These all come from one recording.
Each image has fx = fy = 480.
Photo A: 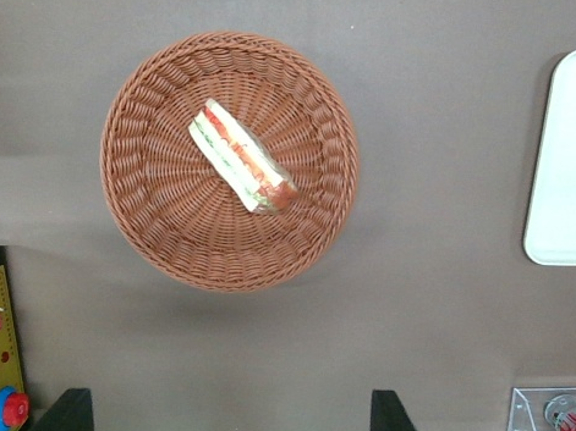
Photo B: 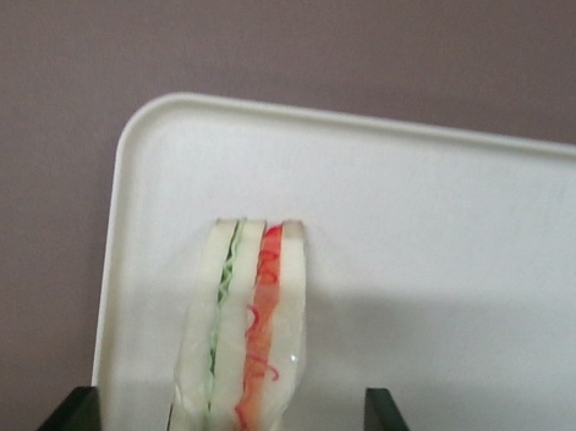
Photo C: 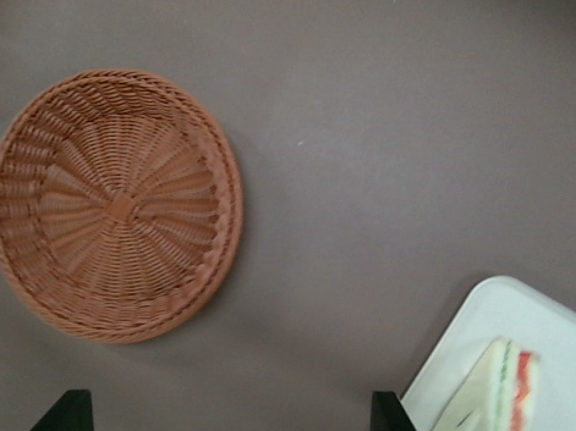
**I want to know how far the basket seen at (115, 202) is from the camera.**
around 21 inches

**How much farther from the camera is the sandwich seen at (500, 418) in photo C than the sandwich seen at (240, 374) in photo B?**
12 inches

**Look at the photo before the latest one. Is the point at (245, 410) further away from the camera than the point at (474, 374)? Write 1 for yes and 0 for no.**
0

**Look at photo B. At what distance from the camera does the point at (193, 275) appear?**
around 10 inches

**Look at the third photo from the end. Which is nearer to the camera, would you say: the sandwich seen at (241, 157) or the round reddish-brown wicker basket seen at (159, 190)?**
the sandwich

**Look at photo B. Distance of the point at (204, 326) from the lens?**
around 8 inches

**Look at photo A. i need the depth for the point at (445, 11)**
around 22 inches

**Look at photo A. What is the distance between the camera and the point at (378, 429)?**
around 5 inches

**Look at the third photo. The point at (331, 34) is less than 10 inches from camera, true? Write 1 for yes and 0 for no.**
0

